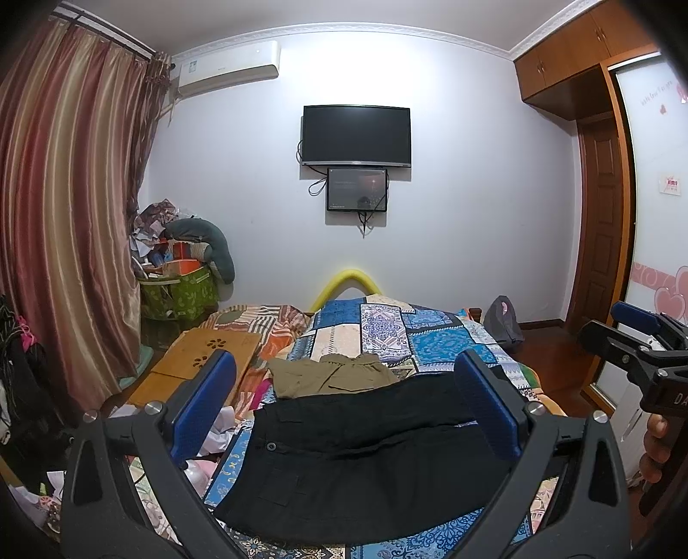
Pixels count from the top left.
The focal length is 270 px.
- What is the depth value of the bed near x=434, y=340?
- approx. 87.3 cm
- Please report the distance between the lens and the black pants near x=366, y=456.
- approx. 38.7 cm
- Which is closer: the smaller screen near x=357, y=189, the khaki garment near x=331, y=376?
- the khaki garment
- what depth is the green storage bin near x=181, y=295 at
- approx. 143.2 cm
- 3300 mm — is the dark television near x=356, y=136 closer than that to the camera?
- yes
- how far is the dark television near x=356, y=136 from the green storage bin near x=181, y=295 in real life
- approx. 152.3 cm
